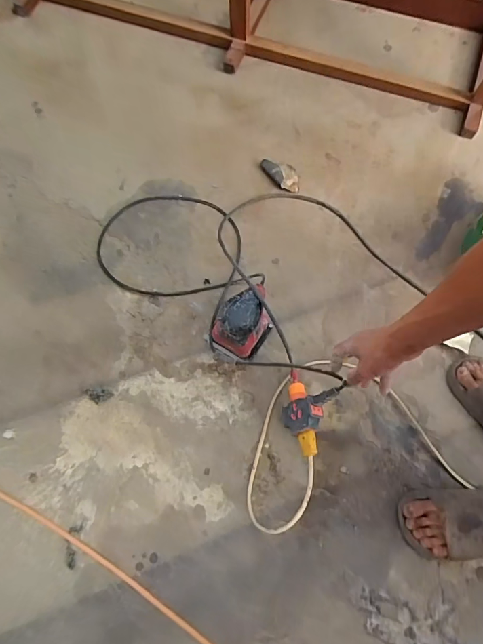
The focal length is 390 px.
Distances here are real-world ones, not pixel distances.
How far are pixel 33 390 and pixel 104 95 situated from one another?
32.48 inches

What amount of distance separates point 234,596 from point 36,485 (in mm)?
402

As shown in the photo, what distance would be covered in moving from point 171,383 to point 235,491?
238 millimetres

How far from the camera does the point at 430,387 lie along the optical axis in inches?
30.73

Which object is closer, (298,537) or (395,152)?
(298,537)

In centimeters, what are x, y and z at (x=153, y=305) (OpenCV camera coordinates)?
(-19.0, -3.6, 84.0)

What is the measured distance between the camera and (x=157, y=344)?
81.4cm

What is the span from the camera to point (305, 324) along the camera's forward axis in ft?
2.699

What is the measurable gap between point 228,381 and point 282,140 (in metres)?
0.647

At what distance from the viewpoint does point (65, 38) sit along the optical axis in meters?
1.115

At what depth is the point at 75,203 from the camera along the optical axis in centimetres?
94.0

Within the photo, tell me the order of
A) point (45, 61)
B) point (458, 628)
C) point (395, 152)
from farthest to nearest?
point (45, 61) → point (395, 152) → point (458, 628)

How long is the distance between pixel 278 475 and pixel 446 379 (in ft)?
1.275

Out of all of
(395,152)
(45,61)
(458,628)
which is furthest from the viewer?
(45,61)

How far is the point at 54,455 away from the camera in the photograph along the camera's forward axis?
72.9 cm

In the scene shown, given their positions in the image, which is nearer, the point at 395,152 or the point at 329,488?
the point at 329,488

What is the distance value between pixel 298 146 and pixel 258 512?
2.777 feet

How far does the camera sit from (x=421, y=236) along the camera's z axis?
896mm

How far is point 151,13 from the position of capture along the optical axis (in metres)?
1.099

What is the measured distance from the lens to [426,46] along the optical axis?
3.461ft

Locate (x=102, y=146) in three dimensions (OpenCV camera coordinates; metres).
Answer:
(-0.358, -0.451, 0.999)

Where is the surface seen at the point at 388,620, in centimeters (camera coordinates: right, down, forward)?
(24.7, 50.3, 65.5)
